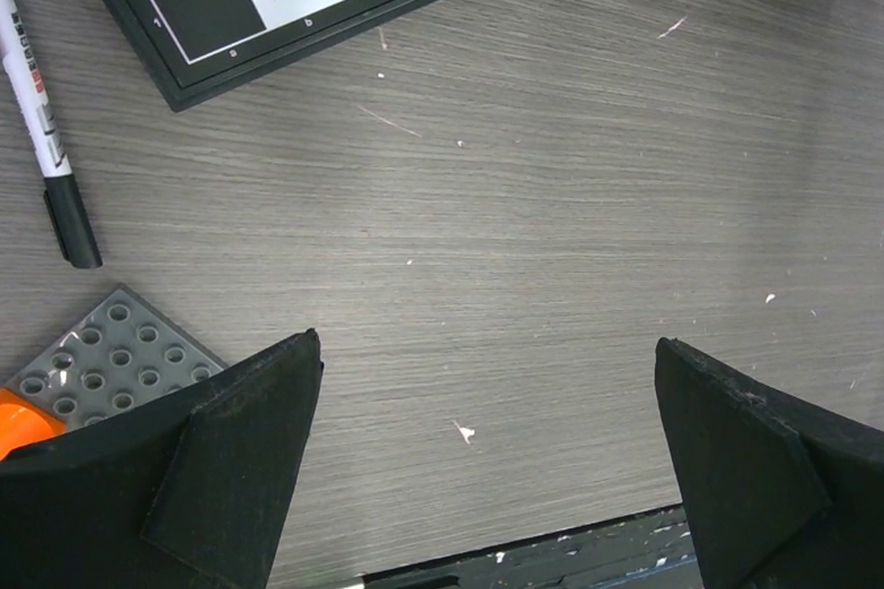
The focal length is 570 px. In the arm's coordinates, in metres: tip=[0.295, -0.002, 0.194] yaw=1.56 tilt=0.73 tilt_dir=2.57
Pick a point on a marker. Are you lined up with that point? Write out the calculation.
Marker: pixel (62, 194)
Spot straight below the gripper: (344, 228)
Gap right in the picture ≈ -0.119 m
Gap up in the picture ≈ 0.027 m
Picture right, in the arm's axes = (cos(yaw), sin(yaw)) = (cos(1.56), sin(1.56)) = (0.011, 1.000)
Picture up, in the arm's axes = (-sin(yaw), cos(yaw)) = (-1.000, 0.011)
Move = gap right * picture right + gap up * picture up = -0.119 * (0.011, 1.000) + 0.027 * (-1.000, 0.011) = (-0.028, -0.119) m
Goal = tip + move = (0.295, -0.002) + (-0.028, -0.119) = (0.267, -0.121) m
Distance to move = sqrt((-0.028)^2 + (-0.119)^2) = 0.122 m
Lined up (within 0.02 m)? 0.122 >= 0.02, so no
